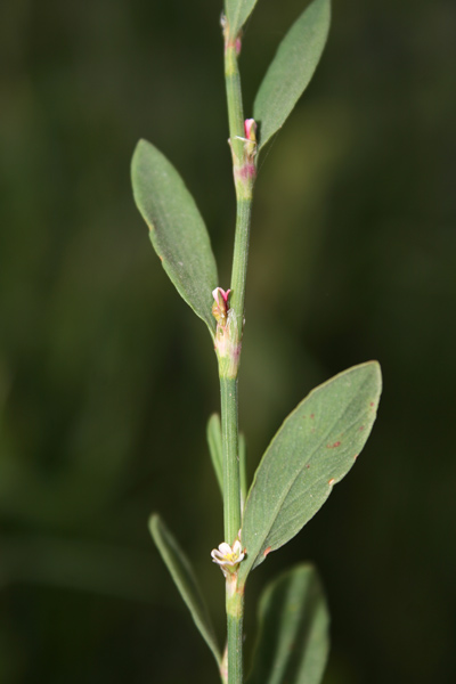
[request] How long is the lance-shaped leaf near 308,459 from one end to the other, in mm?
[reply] Around 24 mm long.
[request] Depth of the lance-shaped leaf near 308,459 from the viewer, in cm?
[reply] About 11.3 cm.
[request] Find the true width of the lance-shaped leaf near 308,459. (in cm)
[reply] Around 0.7 cm, I'd say.
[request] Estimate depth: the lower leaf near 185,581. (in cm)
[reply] The depth is 11.8 cm.
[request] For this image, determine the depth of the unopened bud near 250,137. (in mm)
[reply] Its depth is about 115 mm.
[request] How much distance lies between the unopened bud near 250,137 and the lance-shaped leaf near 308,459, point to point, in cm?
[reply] approx 3.2 cm
